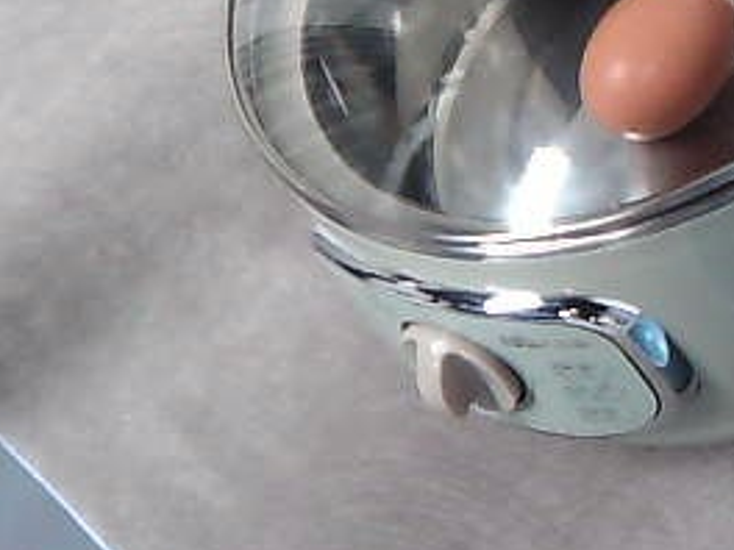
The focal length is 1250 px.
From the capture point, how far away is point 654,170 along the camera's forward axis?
0.403m

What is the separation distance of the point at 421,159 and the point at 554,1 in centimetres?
8.5

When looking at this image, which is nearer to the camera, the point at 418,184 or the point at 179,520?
the point at 418,184

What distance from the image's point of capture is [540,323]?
1.040 ft

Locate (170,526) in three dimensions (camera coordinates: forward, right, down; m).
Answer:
(0.500, -0.077, 0.099)

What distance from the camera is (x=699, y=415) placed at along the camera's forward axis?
0.350 meters

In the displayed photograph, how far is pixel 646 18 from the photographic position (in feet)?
1.258

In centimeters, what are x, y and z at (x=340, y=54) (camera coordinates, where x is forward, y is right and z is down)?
(40.9, -0.8, -7.0)

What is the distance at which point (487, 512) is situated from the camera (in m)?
0.431

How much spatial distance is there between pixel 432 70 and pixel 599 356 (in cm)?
15.2

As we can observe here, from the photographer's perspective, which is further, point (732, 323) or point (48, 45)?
point (48, 45)

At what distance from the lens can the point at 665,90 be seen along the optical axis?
38.0 centimetres

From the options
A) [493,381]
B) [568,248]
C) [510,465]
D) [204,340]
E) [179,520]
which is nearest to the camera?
[568,248]

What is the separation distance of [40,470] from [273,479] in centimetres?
12.2

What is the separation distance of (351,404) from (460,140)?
0.116m

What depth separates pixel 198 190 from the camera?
597 millimetres

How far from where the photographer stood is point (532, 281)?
1.025 feet

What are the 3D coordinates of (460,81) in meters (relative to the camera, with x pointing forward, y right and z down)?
(0.442, 0.033, -0.067)

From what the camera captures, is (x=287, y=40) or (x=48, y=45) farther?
(x=48, y=45)

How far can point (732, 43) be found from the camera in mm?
385

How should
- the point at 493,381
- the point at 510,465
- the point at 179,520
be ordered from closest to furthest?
1. the point at 493,381
2. the point at 510,465
3. the point at 179,520

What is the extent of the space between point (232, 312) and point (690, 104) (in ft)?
0.772
